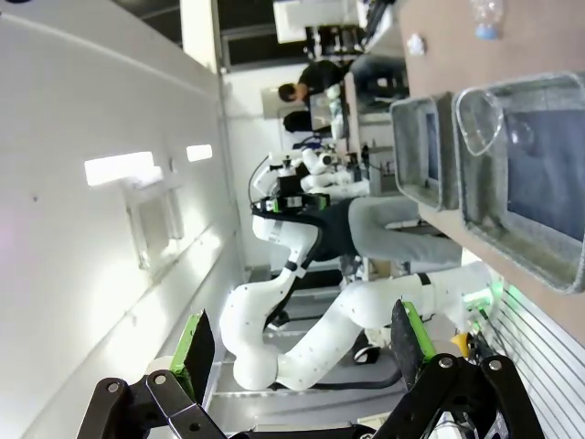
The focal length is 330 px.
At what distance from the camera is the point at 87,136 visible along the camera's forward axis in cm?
211.4

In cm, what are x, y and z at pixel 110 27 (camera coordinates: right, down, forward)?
(-162.2, -177.3, 230.8)

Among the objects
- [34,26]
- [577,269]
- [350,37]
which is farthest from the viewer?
[350,37]

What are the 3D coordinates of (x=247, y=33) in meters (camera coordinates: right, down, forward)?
(-0.890, -3.880, 5.948)

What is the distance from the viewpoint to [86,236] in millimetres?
2033

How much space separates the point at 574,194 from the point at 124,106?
319.7 centimetres

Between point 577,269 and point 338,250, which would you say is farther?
point 338,250

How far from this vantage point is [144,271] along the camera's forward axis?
9.222 ft

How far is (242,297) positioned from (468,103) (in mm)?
686

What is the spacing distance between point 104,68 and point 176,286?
2.280 metres

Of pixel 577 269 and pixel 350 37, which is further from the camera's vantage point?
pixel 350 37

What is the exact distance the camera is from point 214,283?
473.8cm

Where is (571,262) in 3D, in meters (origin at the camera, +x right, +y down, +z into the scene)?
(0.345, 0.045, 0.306)

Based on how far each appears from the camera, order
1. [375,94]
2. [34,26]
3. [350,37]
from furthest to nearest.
[350,37], [375,94], [34,26]

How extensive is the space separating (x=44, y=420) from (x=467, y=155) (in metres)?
2.174

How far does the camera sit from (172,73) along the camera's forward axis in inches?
151.49

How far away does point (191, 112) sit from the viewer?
454.7cm

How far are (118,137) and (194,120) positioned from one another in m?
2.249

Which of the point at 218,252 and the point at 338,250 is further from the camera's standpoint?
the point at 218,252

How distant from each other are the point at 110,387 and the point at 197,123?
5205 mm

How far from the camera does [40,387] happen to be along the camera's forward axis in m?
1.317

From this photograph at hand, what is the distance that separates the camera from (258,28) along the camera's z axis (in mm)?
5917

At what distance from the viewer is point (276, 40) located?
5970 mm
